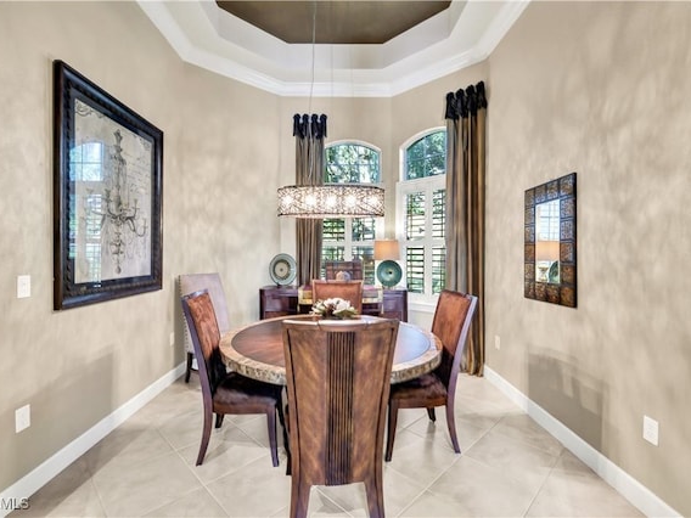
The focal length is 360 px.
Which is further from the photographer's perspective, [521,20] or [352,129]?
[352,129]

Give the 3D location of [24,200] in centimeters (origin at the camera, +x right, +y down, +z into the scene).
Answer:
(-168, -31, 182)

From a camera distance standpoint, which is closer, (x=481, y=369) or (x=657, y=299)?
(x=657, y=299)

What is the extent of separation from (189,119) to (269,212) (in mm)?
1369

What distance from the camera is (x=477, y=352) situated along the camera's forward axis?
3.77m

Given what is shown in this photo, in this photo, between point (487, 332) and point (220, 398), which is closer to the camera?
point (220, 398)

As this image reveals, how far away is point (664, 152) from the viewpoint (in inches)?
68.4

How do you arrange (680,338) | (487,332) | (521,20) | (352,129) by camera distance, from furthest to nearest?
(352,129), (487,332), (521,20), (680,338)

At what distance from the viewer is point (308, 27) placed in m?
4.02

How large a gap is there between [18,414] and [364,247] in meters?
3.71

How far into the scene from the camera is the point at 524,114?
9.81ft

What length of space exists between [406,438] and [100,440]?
2.09 metres

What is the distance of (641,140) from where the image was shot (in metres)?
1.86

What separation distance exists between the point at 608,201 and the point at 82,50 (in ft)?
10.9

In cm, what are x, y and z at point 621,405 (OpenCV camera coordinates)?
(150, 80, 200)

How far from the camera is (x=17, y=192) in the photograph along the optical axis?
178 centimetres

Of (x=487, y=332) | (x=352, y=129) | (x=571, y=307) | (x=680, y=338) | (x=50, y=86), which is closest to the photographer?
(x=680, y=338)

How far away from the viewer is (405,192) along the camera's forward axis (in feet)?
15.4

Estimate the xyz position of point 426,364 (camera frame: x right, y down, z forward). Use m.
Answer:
(0.42, 0.55, 1.88)

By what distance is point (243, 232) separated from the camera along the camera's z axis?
431 centimetres

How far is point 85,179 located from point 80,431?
1.61 m

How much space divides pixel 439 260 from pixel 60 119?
378 cm

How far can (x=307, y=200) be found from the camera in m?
2.80
